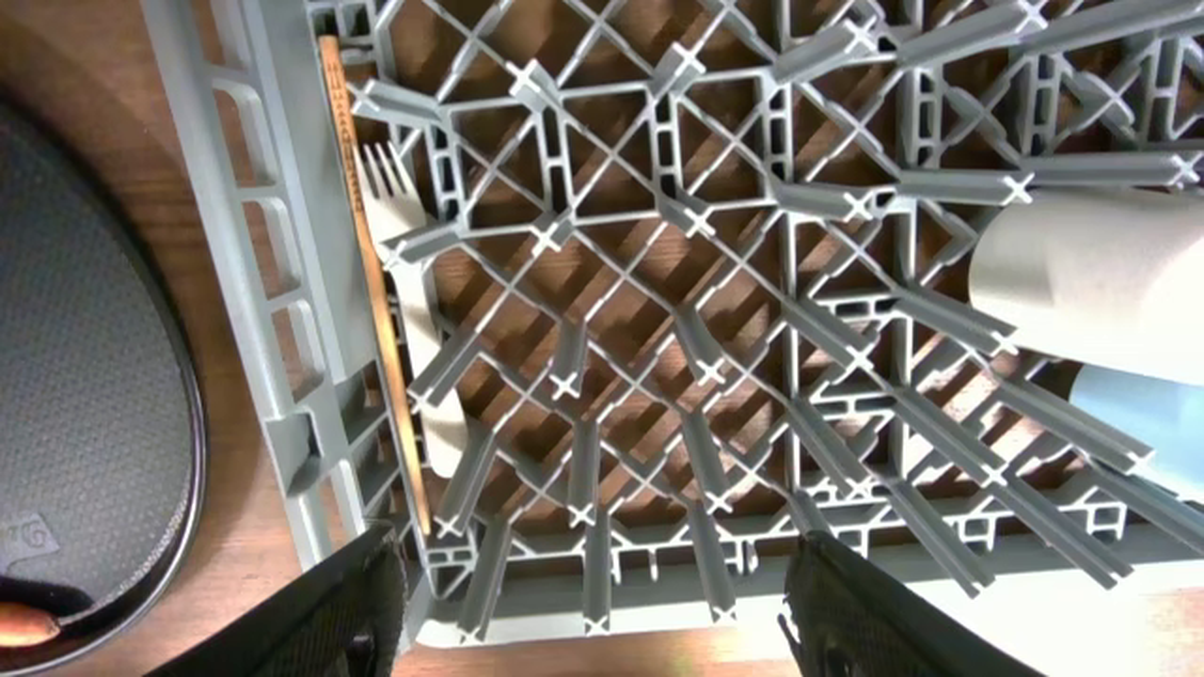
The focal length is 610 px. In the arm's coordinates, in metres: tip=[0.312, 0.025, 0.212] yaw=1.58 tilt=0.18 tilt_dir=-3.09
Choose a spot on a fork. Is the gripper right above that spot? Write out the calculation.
Fork: at (396, 209)
Where the gripper would land: (602, 303)
Gap right in the image ≈ -0.092 m
Gap up in the image ≈ 0.044 m
Image right, in the arm's axes = (cos(yaw), sin(yaw)) = (cos(1.58), sin(1.58)) = (-0.009, 1.000)
Image up, in the arm's axes = (-sin(yaw), cos(yaw)) = (-1.000, -0.009)
Move = gap right * image right + gap up * image up = -0.092 * (-0.009, 1.000) + 0.044 * (-1.000, -0.009) = (-0.043, -0.092) m
New position = tip + move = (0.312, 0.025) + (-0.043, -0.092) = (0.269, -0.067) m
Distance to move = sqrt((-0.043)^2 + (-0.092)^2) = 0.102 m
Lined up (within 0.02 m)? 0.102 >= 0.02, so no
